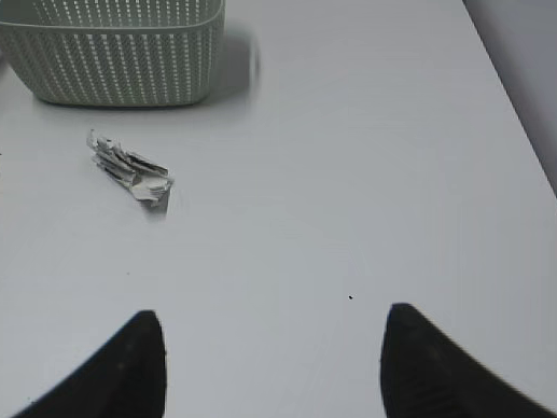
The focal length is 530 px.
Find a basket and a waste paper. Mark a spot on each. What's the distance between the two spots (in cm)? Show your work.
Basket: at (108, 55), depth ~ 44.4 cm
Waste paper: at (130, 173), depth ~ 43.8 cm
Offset across the image ~ 10.2 cm
Depth offset = 44.4 - 43.8 = 0.6 cm
Total distance = sqrt(offset across the image**2 + depth offset**2) = sqrt(10.2**2 + 0.6**2) = 10.2 cm
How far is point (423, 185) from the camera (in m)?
0.448
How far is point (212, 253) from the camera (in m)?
0.400
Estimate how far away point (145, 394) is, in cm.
10.4
